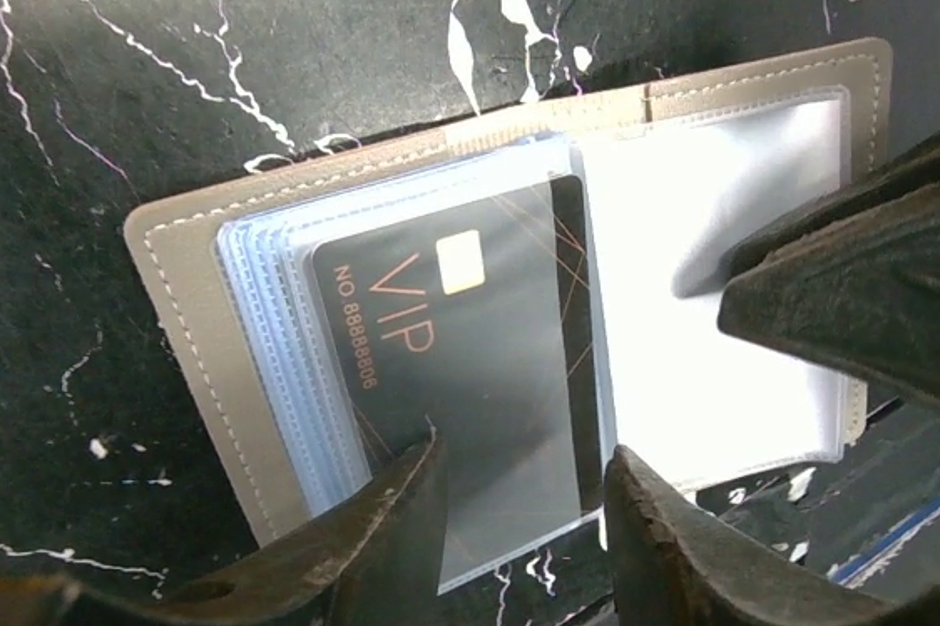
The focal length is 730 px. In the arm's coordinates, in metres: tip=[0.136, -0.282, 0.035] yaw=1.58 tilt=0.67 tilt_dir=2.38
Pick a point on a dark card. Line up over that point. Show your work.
Dark card: pixel (479, 365)
Going straight down, the gripper lands at: (497, 438)
Offset right in the picture ≈ -0.004 m
Offset up in the picture ≈ 0.018 m
Picture right, in the arm's axes = (cos(yaw), sin(yaw)) = (cos(1.58), sin(1.58)) = (-0.009, 1.000)
Picture up, in the arm's axes = (-sin(yaw), cos(yaw)) = (-1.000, -0.009)
Move = offset right · picture right + offset up · picture up = -0.004 · (-0.009, 1.000) + 0.018 · (-1.000, -0.009) = (-0.018, -0.004) m
Target = tip + move = (0.136, -0.282) + (-0.018, -0.004) = (0.118, -0.286) m
Distance to move = √((-0.018)² + (-0.004)²) = 0.018 m
Lined up already (within 0.02 m)? 0.018 < 0.02, so yes
